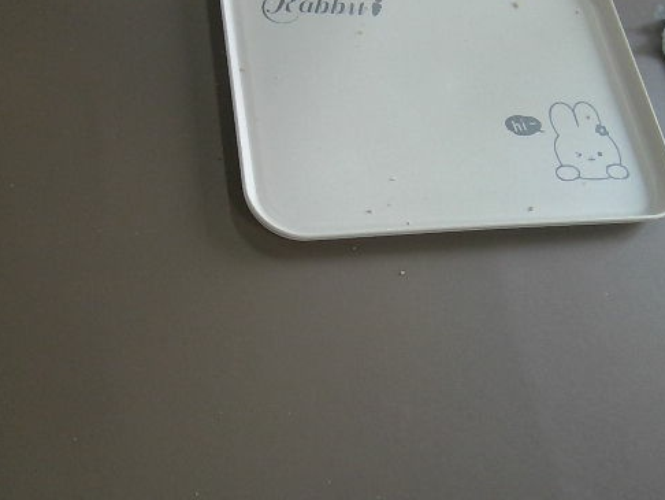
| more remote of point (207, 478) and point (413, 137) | Point (413, 137). |
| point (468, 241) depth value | 40.0 centimetres. |
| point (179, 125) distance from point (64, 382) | 15.9 centimetres. |
